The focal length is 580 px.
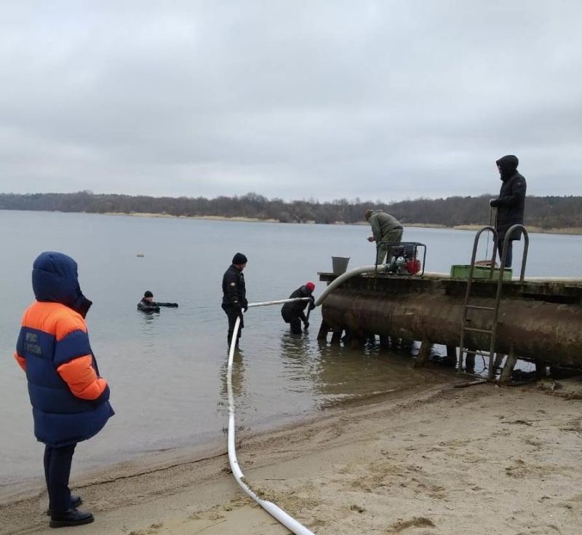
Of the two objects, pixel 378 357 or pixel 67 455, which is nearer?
pixel 67 455

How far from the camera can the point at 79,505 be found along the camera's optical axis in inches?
199

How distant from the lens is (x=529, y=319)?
906cm

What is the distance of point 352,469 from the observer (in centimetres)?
545

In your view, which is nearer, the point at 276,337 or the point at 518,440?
the point at 518,440

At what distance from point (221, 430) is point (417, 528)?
436 centimetres

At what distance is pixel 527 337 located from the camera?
9.00 meters

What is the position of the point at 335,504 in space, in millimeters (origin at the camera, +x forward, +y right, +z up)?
(4449, 338, -1820)

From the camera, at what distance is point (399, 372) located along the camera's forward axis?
1130cm

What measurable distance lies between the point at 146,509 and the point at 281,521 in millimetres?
1436

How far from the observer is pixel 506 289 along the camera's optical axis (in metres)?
9.68

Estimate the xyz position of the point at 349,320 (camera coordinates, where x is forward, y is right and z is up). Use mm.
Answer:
(13211, 1334, -1210)

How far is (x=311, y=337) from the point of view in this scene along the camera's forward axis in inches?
615

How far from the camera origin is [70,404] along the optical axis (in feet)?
13.8

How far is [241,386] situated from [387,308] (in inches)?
138

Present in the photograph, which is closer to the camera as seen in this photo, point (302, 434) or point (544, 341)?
point (302, 434)

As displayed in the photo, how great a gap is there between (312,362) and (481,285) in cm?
404

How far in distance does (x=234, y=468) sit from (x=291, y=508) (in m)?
1.28

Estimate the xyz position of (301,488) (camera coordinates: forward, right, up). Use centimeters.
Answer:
(489, 9, -186)

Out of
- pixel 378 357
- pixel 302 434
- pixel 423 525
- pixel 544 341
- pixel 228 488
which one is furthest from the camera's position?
pixel 378 357

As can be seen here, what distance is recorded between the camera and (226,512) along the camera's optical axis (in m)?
4.54

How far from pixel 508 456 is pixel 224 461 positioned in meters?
2.91

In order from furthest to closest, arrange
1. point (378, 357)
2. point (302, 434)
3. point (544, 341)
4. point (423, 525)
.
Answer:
point (378, 357) → point (544, 341) → point (302, 434) → point (423, 525)
